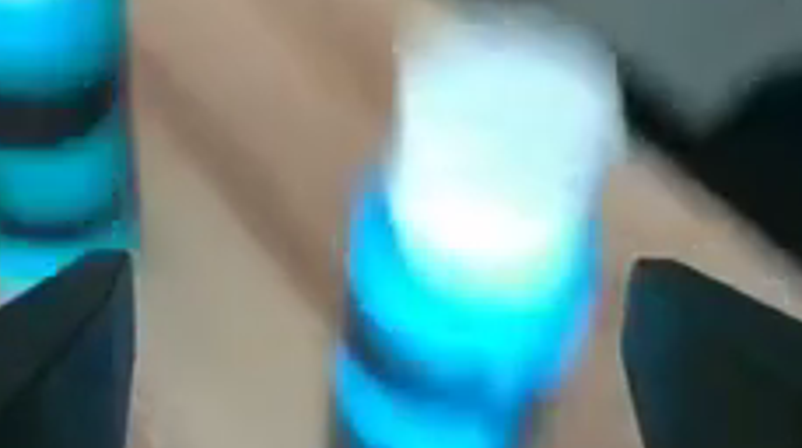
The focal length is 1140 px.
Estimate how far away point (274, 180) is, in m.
0.263
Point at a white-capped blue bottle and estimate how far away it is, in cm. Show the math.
Location: (478, 208)
Endpoints: (350, 283), (589, 320)
Size in pixels = √((589 - 350)² + (320 - 283)²) = 242 px
True size ≈ 3.2 cm
Depth = focal length · true size / size in pixels = 1140 · 3.2 / 242 = 15.1 cm
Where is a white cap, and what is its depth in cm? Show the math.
Location: (509, 92)
Endpoints: (397, 134), (613, 157)
Size in pixels = √((613 - 397)² + (157 - 134)²) = 217 px
True size ≈ 2.6 cm
Depth = focal length · true size / size in pixels = 1140 · 2.6 / 217 = 13.7 cm
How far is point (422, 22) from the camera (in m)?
0.307
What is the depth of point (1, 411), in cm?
7.3
